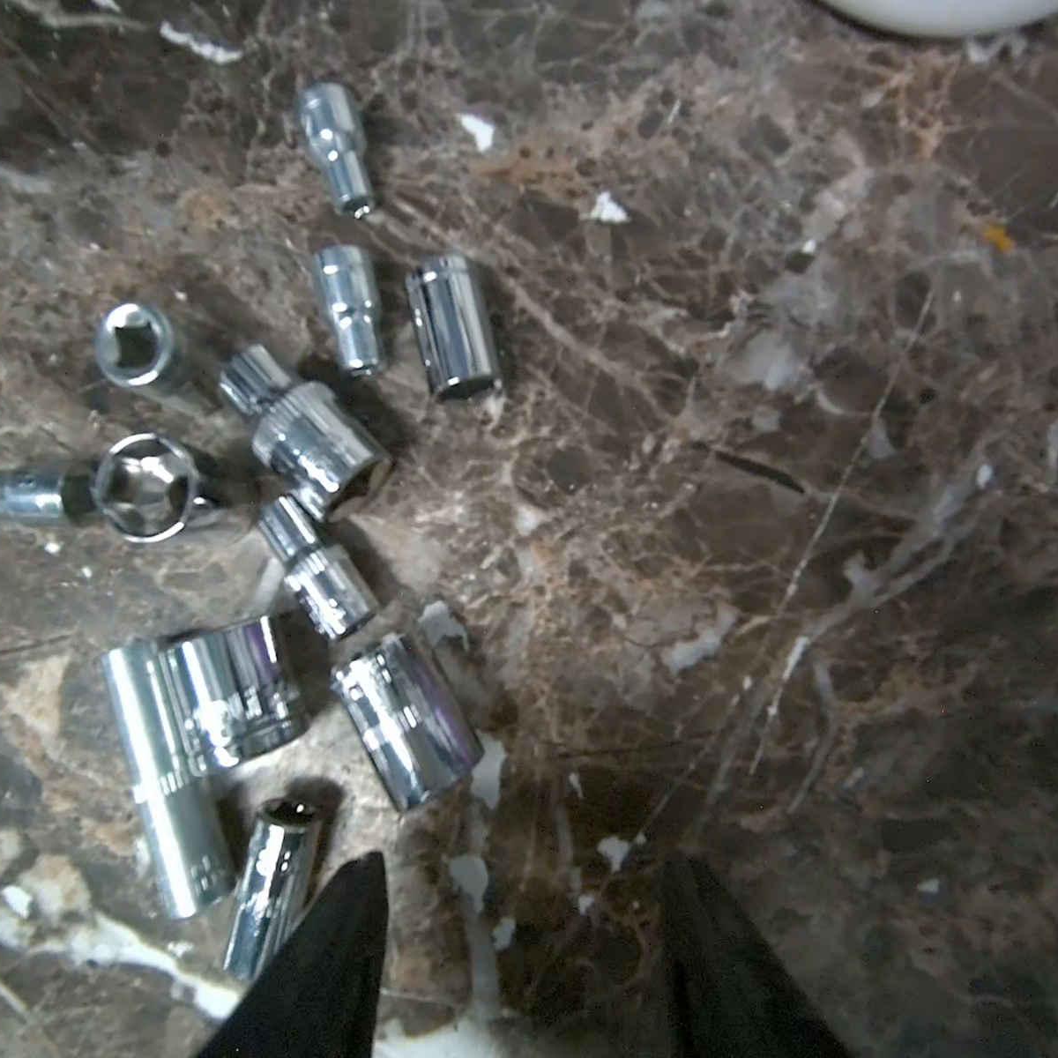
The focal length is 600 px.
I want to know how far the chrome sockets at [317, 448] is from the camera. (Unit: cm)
9.7
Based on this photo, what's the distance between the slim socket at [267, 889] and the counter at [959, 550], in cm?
13.3
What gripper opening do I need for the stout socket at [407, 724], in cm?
1.6
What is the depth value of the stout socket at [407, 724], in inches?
3.7
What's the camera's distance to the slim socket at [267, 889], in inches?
4.0
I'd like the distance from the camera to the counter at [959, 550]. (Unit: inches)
4.2
